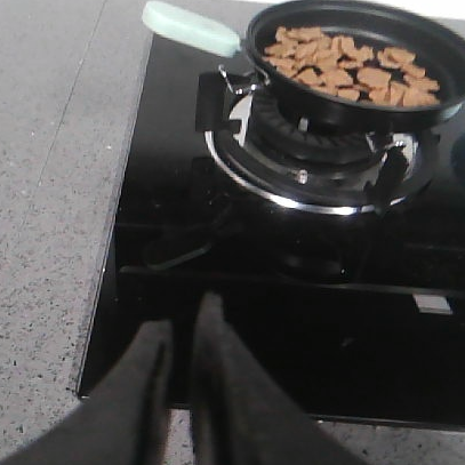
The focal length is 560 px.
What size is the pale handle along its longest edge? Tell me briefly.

Best guess, 6.5 cm.

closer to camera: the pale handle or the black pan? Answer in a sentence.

The pale handle is nearer.

